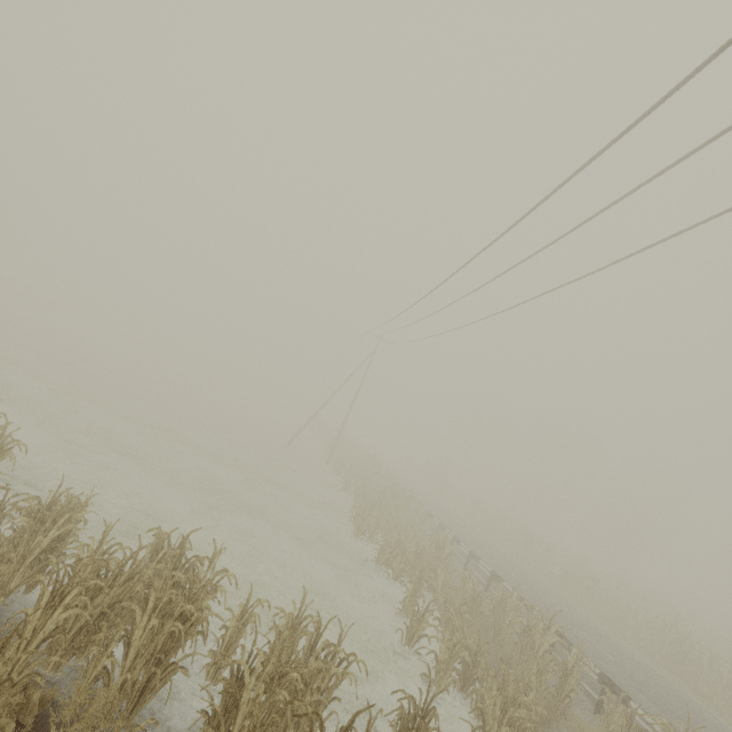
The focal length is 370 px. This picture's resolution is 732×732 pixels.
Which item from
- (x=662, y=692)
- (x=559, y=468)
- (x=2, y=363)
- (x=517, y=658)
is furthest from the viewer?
(x=559, y=468)

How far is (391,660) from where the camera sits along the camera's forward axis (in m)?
9.66

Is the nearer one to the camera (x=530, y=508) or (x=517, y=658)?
(x=517, y=658)

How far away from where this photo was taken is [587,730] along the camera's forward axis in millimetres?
8016

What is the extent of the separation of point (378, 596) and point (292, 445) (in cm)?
2448

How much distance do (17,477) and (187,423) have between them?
15820 mm

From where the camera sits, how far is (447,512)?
32.0 meters

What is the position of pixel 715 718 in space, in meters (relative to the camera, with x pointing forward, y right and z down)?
(13.01, 12.42, 12.54)

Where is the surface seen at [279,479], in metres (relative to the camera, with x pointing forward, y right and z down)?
(22.25, -5.25, 6.92)

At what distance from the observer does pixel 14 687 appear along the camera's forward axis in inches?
163

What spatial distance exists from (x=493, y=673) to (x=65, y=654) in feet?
26.4

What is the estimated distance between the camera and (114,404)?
21.6 m

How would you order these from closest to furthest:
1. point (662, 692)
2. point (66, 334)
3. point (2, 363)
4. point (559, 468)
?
point (662, 692)
point (2, 363)
point (66, 334)
point (559, 468)

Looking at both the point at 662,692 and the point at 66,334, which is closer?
the point at 662,692

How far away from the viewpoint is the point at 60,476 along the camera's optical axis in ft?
35.8

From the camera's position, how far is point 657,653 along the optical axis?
17.7 metres

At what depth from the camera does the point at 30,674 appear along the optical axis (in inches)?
169

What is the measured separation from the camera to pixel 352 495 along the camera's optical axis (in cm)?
2486

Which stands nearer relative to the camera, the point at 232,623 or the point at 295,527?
the point at 232,623

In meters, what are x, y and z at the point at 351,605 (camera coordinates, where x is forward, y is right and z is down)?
(11.50, -0.45, 7.53)
